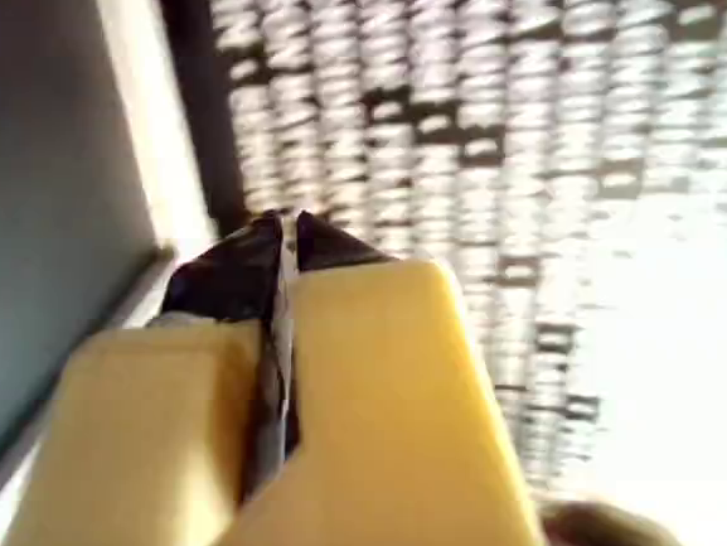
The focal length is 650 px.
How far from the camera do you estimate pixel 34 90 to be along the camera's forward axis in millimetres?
398

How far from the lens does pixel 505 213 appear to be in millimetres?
474

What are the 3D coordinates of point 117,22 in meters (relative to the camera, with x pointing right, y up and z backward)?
(-0.167, 0.171, -0.442)

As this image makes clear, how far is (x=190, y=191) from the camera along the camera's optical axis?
0.55 m

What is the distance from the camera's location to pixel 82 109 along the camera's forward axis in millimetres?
432

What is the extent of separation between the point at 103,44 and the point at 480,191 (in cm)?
27.8

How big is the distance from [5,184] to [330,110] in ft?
0.71

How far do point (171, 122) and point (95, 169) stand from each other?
0.09 m

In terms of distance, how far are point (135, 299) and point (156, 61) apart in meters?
0.18

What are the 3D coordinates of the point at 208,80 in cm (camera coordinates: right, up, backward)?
(-11.5, 14.2, -48.1)

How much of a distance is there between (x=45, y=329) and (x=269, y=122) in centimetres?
21.7

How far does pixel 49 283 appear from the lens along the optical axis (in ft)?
1.42

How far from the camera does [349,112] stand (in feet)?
1.51

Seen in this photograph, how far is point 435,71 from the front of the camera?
42.3 centimetres

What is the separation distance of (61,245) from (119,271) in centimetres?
6.0

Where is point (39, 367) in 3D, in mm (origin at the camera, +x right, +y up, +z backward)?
(-223, -65, -437)

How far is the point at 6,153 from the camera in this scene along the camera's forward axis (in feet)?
1.27

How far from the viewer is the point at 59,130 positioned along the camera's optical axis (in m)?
0.42
